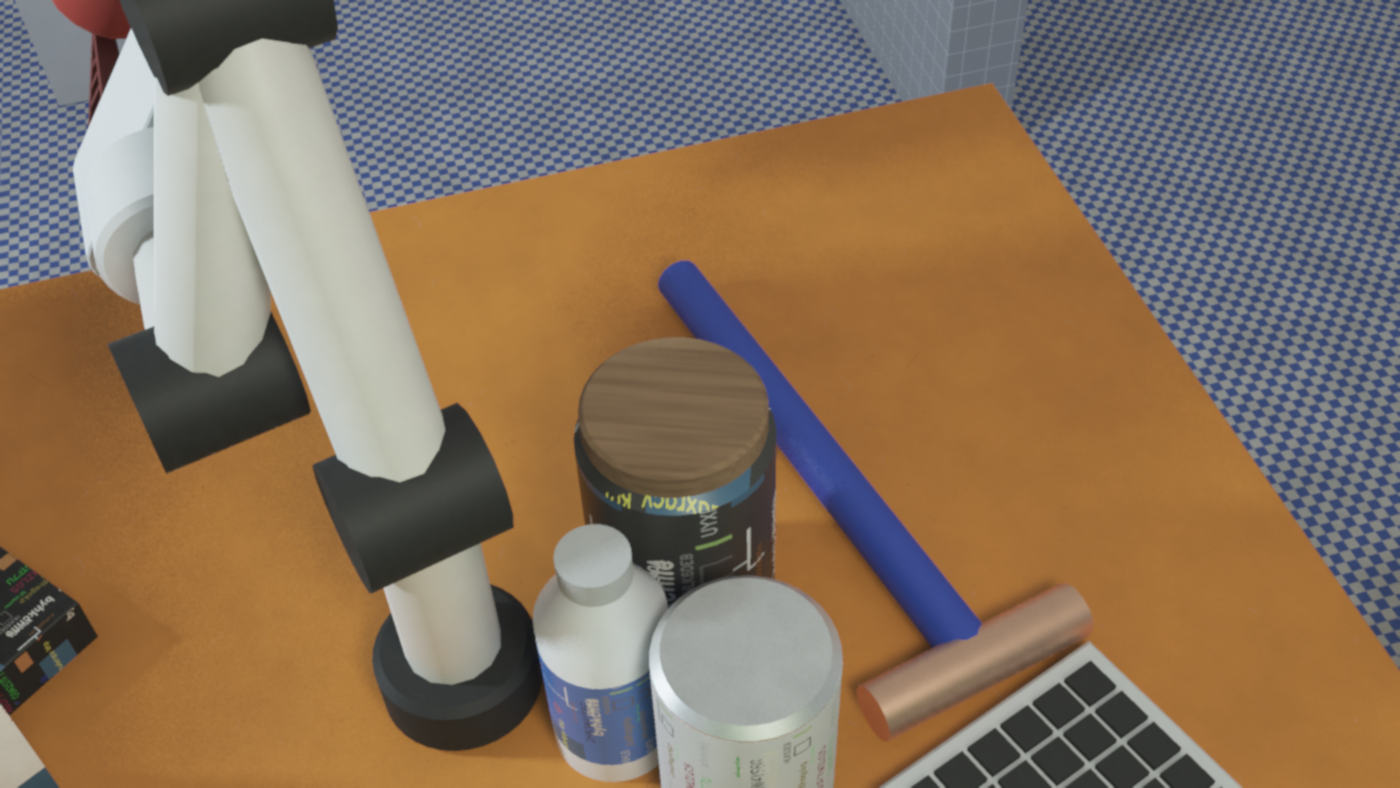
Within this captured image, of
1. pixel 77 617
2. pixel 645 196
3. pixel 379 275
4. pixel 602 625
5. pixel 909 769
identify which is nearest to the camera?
pixel 379 275

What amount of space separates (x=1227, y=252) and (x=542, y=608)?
1.56 metres

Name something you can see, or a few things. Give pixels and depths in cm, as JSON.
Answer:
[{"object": "bottle", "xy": [600, 654], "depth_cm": 60.3}, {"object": "can", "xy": [746, 687], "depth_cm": 57.6}]

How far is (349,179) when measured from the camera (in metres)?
0.55

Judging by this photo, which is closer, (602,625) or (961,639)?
(602,625)

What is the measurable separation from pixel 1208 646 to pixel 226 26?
500 millimetres

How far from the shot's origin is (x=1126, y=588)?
0.73 meters

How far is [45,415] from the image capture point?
826 millimetres

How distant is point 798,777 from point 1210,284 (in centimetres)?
148.8

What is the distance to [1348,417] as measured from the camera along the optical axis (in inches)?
69.98

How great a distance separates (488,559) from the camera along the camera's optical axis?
2.475 ft

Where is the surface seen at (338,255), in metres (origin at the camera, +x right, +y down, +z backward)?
(-0.127, -0.049, -0.542)

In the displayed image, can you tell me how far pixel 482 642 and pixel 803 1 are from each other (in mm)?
1864

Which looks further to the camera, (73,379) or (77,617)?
(73,379)

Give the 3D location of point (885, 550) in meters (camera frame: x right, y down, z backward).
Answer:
(0.087, 0.073, -0.722)

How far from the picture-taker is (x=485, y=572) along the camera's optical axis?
2.119ft

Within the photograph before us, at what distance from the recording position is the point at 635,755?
0.66 m

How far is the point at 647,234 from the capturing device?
2.980 feet
